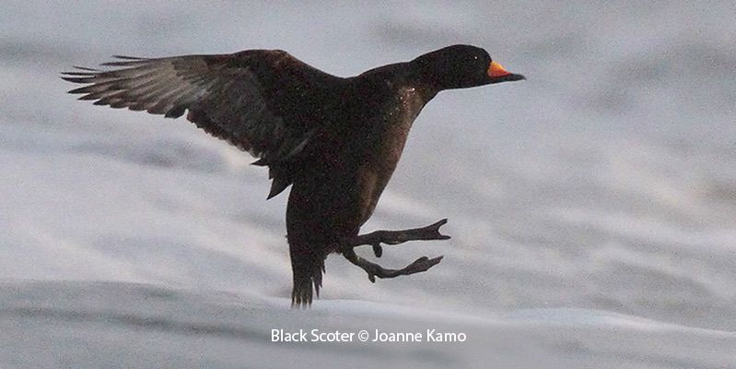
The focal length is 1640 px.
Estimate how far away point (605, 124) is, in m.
2.181
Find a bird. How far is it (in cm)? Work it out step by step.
Location: (297, 125)
Edge pixels: (69, 92), (522, 77)
Apparent size = sqrt((522 - 69)^2 + (92 - 77)^2) = 453 px
Real size: about 56.0 cm
Depth = focal length * real size / apparent size = 1640 * 56.0 / 453 = 202.7 cm
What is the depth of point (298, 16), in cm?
212.9
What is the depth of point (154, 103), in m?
2.023
